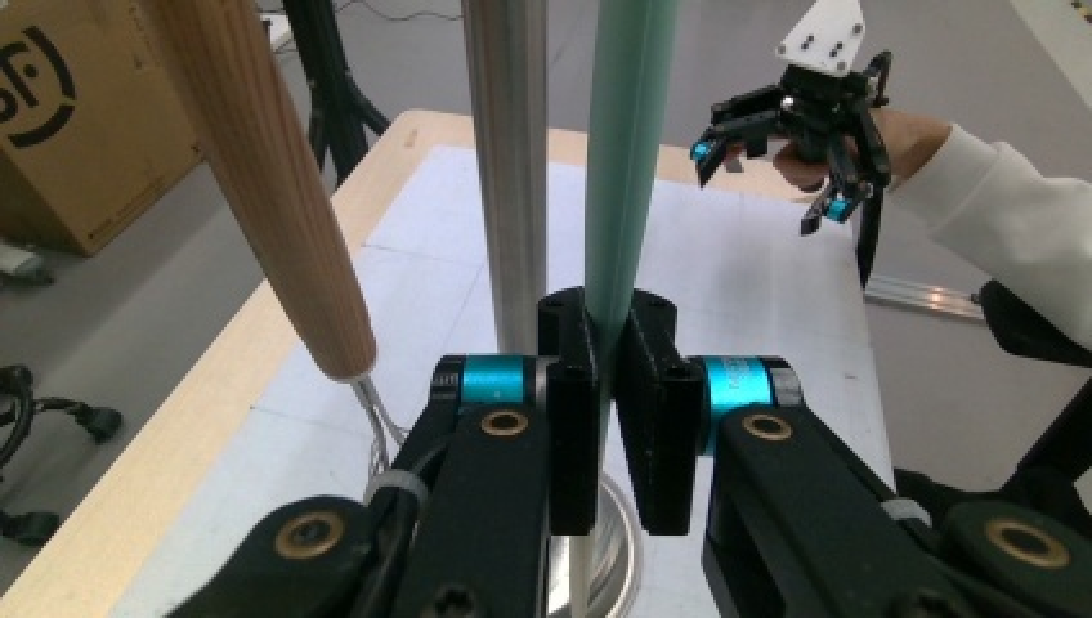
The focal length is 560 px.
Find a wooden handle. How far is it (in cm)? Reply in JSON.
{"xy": [215, 45], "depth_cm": 8.3}
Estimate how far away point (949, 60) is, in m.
2.23
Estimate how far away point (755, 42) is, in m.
2.27
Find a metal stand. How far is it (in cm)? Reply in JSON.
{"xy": [343, 109], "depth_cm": 140.8}
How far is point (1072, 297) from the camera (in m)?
0.45
